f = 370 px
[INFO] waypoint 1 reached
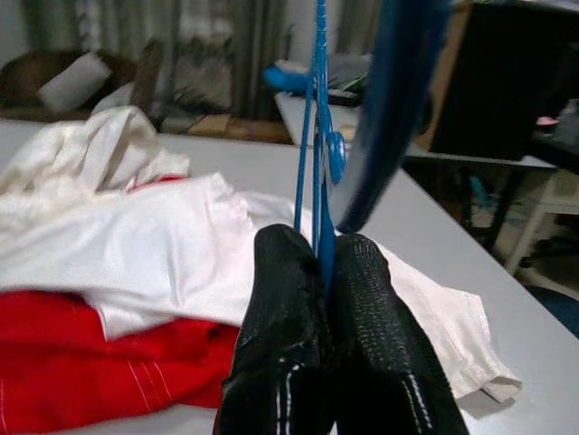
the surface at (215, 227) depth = 16.0 inches
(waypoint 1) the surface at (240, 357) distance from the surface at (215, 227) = 13.8 inches
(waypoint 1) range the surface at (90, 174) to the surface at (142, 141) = 3.5 inches
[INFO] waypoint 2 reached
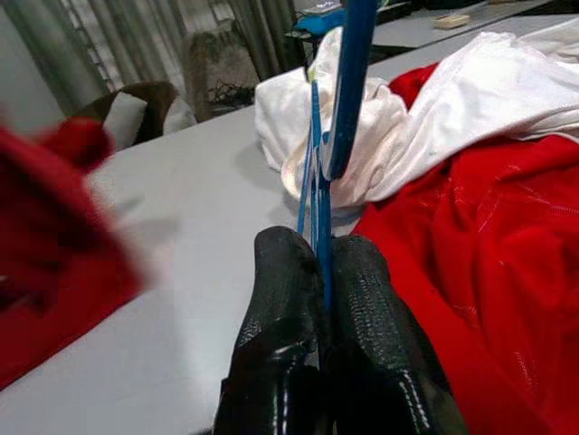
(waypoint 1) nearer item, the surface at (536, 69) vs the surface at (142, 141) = The surface at (142, 141)
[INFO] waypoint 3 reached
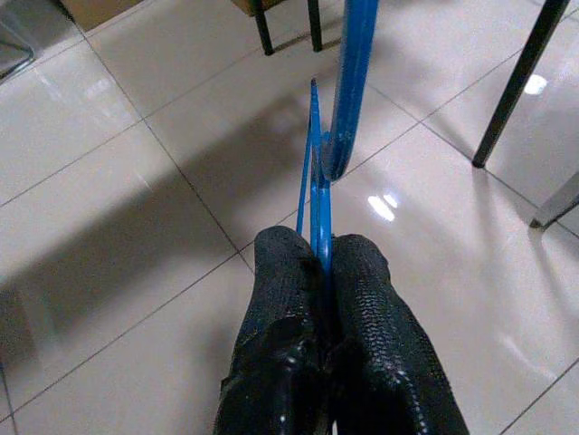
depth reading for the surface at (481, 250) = 30.2 inches
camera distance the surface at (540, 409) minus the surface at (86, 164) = -16.6 inches
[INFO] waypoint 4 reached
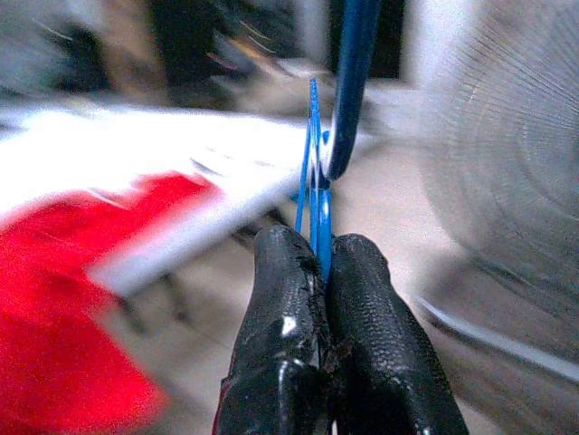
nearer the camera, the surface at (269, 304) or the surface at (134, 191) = The surface at (269, 304)
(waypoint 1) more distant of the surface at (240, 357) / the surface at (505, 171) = The surface at (505, 171)
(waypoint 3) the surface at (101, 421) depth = 28.7 inches
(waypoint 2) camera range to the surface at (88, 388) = 9.5 inches
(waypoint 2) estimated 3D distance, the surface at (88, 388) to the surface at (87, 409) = 0.7 inches
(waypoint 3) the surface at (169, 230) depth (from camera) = 35.3 inches
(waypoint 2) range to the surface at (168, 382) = 8.9 inches
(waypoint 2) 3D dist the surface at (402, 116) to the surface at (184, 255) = 9.3 inches
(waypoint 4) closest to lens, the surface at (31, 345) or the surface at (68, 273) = The surface at (31, 345)
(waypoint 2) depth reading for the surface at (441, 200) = 9.7 inches
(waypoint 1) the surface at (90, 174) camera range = 18.3 inches
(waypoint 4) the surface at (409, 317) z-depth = 2.6 inches
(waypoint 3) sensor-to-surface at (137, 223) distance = 36.2 inches
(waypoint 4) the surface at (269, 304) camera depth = 2.5 inches
